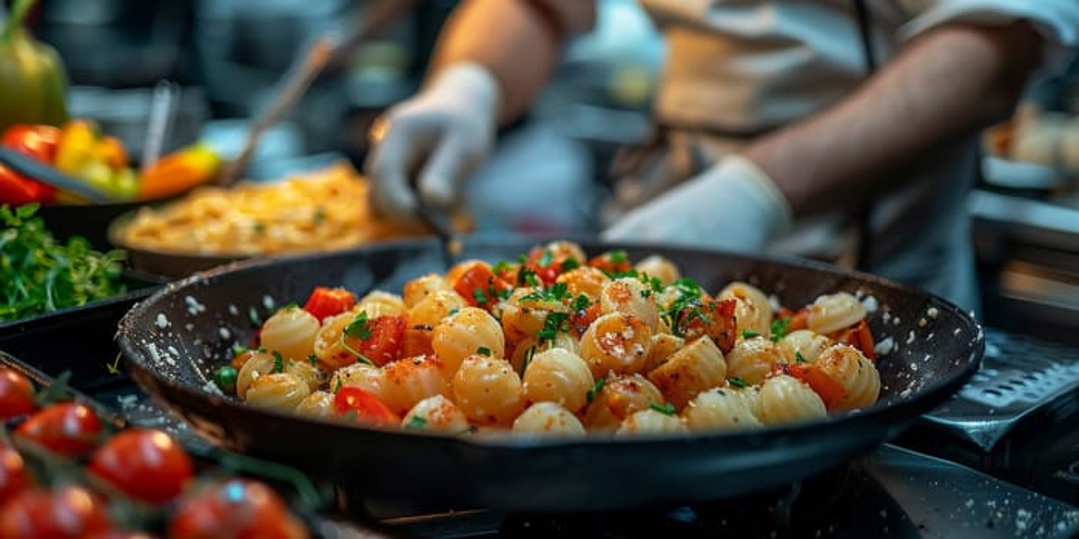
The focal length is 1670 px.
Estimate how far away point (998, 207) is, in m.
1.393
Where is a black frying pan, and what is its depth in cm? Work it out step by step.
Pixel: (531, 461)
Edges: (130, 368), (950, 393)
Size in pixels = sqrt((950 - 130)^2 + (393 - 368)^2) = 820 px
Real size: about 28.9 cm
Distance = focal length * real size / size in pixels = 1670 * 28.9 / 820 = 58.9 cm
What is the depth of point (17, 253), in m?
0.806
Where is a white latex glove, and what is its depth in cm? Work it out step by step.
Pixel: (711, 211)
Edges: (601, 233), (785, 199)
Size in pixels = sqrt((785 - 601)^2 + (233 - 199)^2) = 187 px
Real size: about 11.4 cm
Distance = focal length * real size / size in pixels = 1670 * 11.4 / 187 = 101.8 cm
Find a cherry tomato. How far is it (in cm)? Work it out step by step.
Pixel: (144, 464)
Edges: (91, 456), (191, 473)
Size in pixels = sqrt((191 - 91)^2 + (473 - 456)^2) = 101 px
Real size: about 3.2 cm
Distance = focal length * real size / size in pixels = 1670 * 3.2 / 101 = 52.9 cm
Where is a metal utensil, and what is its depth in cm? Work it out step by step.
Pixel: (159, 122)
Edges: (144, 171), (168, 80)
Size in pixels = sqrt((168 - 144)^2 + (171 - 80)^2) = 94 px
Real size: about 7.2 cm
Distance = focal length * real size / size in pixels = 1670 * 7.2 / 94 = 127.9 cm
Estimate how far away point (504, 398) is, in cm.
63.4
